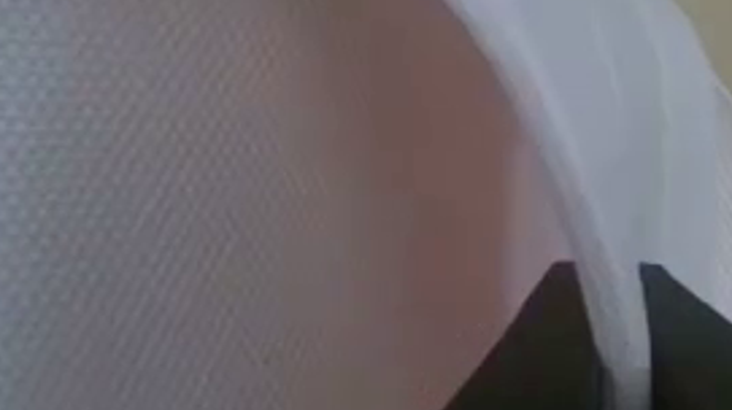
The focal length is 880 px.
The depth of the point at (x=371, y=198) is 16.4 centimetres.
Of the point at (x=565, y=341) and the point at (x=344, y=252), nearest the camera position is the point at (x=565, y=341).
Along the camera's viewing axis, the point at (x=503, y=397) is 7.0 centimetres out.
